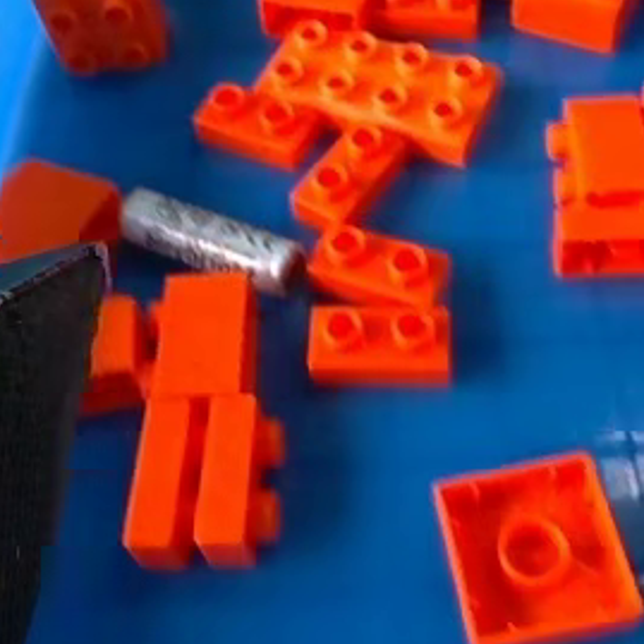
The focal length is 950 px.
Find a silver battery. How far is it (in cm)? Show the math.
Pixel: (211, 242)
Opposite edges: (198, 269), (218, 213)
Size in pixels = √((218 − 198)² + (269 − 213)²) = 59 px
Actual size ≈ 1.4 cm
Depth = focal length × actual size ÷ size in pixels = 950 × 1.4 ÷ 59 = 22.5 cm
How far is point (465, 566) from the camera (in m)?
0.167
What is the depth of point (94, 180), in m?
0.229
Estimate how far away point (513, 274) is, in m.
0.220
